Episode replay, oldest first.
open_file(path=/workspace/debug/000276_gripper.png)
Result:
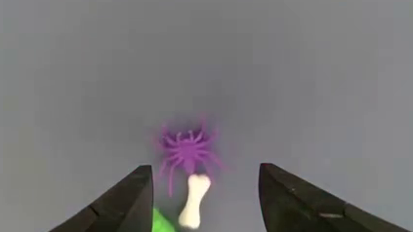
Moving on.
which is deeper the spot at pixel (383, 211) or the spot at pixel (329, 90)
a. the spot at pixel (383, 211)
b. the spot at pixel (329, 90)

a

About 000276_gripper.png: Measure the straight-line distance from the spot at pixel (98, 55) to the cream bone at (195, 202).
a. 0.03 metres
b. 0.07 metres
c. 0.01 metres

b

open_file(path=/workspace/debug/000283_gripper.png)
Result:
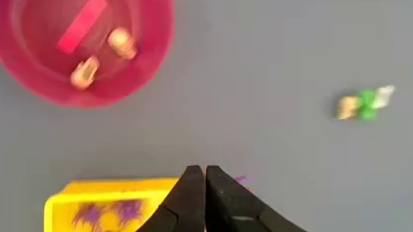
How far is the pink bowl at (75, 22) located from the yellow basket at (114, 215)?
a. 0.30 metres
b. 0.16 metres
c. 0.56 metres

b

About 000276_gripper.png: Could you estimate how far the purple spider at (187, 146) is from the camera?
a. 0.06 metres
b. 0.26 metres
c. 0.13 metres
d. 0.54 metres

c

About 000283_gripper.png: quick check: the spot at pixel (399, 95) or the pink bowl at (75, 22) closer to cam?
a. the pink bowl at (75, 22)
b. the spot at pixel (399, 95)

a

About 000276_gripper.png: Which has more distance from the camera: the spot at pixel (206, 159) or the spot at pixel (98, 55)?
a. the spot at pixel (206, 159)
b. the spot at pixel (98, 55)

a

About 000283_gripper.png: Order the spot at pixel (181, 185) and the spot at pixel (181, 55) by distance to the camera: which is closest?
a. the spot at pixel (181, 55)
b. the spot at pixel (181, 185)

b

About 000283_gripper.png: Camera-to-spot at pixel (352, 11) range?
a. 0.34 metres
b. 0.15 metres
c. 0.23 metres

a

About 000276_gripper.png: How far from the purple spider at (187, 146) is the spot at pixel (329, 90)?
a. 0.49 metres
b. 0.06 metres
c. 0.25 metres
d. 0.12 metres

b

